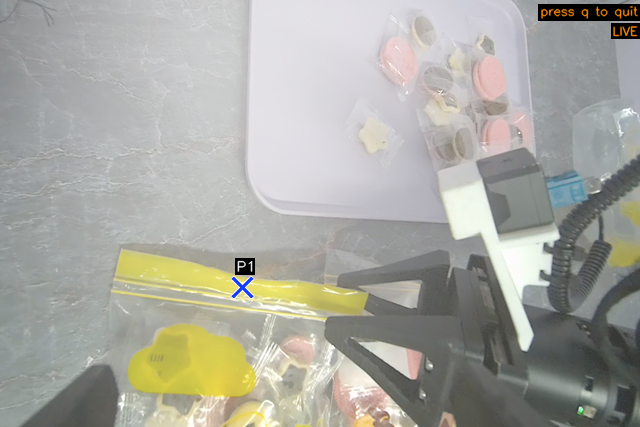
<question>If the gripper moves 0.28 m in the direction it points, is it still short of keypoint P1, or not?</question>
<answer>No.</answer>
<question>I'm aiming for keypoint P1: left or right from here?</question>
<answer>Left.</answer>
